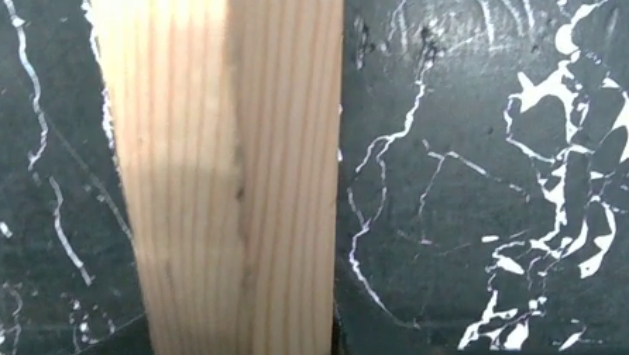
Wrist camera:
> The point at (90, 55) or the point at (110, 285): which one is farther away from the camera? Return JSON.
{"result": "point at (110, 285)"}
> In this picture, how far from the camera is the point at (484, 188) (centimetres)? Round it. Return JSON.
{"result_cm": 24}
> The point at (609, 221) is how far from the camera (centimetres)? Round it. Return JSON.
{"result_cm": 24}
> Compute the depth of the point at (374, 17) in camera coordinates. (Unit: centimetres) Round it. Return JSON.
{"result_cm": 20}
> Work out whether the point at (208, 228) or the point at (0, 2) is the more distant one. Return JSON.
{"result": "point at (0, 2)"}
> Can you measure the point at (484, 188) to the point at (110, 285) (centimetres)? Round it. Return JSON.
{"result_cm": 16}
